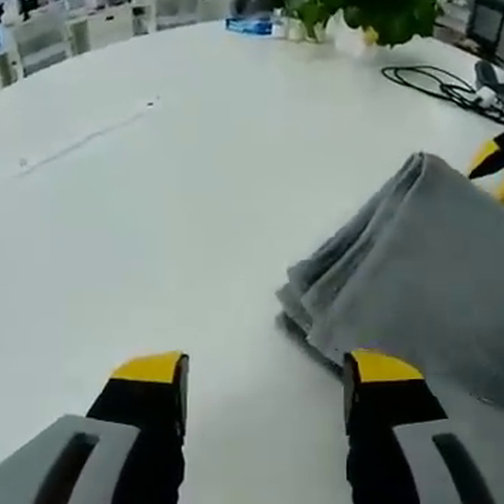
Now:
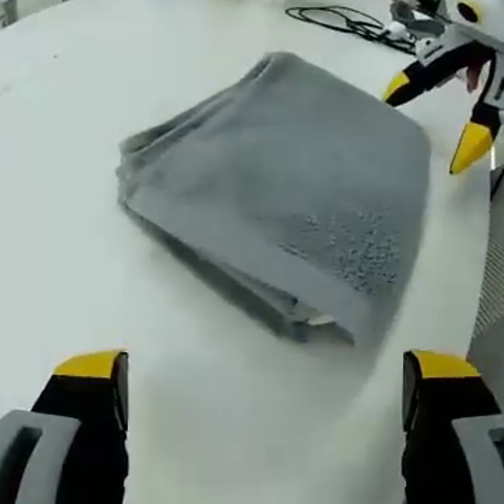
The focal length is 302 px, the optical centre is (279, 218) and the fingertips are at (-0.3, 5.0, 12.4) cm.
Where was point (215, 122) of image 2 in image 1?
[384, 243]
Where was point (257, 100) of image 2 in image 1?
[418, 214]
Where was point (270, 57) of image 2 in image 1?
[421, 164]
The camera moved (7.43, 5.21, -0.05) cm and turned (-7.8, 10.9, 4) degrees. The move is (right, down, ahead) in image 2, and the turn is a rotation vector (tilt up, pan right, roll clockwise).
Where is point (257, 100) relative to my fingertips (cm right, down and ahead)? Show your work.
Match in image 1: (418, 214)
Lens distortion: too large to triangulate
Estimated depth ≈ 20.6 cm
Right of the camera ≈ -1.6 cm
Down from the camera ≈ -8.6 cm
From the fingertips = (right, down, depth) - fingertips = (-1.6, -8.6, 20.6) - (-0.3, 5.0, 12.4) = (-1.3, -13.6, 8.2) cm
Is that point where the fingertips would close? no
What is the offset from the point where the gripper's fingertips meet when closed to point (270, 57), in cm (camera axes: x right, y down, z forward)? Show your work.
Match in image 1: (421, 164)
Lens distortion: too large to triangulate
Estimated depth ≈ 22.9 cm
Right of the camera ≈ -0.7 cm
Down from the camera ≈ -13.6 cm
From the fingertips = (right, down, depth) - fingertips = (-0.7, -13.6, 22.9) - (-0.3, 5.0, 12.4) = (-0.4, -18.6, 10.5) cm
Is that point where the fingertips would close? no
